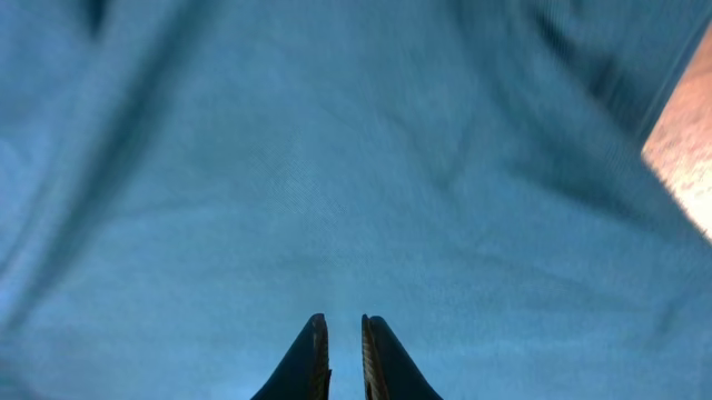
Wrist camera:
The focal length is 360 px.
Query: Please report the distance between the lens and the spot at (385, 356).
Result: 6.9 centimeters.
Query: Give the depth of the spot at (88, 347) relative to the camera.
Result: 27.3 centimeters.
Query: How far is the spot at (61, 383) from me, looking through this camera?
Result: 29.3 centimeters.
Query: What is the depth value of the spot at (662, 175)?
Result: 15.9 centimeters.
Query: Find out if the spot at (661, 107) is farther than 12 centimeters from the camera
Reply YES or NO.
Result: YES.
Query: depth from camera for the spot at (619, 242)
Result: 17.6 centimeters.
